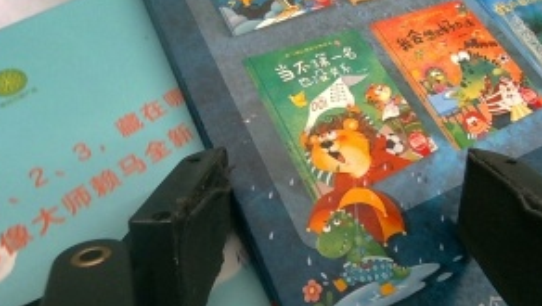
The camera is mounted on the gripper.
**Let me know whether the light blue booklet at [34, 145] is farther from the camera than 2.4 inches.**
Yes

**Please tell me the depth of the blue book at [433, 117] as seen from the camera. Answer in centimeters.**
Roughly 12.0 centimeters

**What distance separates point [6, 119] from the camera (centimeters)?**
Roughly 11.9 centimeters

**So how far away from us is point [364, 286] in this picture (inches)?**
Roughly 3.8 inches

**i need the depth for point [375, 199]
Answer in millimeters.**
Roughly 107 millimeters

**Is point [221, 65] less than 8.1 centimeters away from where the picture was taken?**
No

